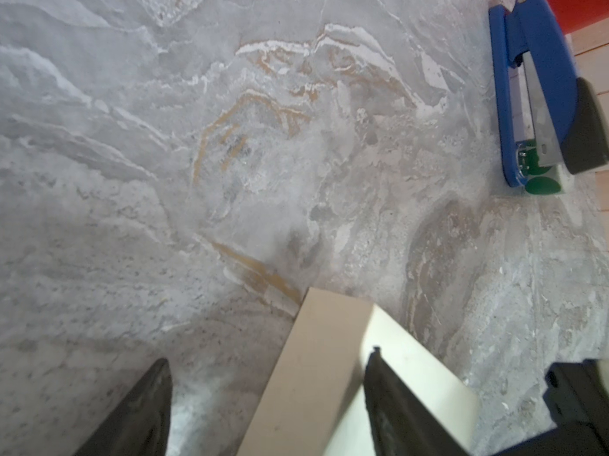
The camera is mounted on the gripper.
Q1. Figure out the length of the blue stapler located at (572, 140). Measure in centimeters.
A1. 13.5 centimeters

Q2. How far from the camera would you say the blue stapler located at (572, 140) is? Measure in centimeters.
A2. 22.6 centimeters

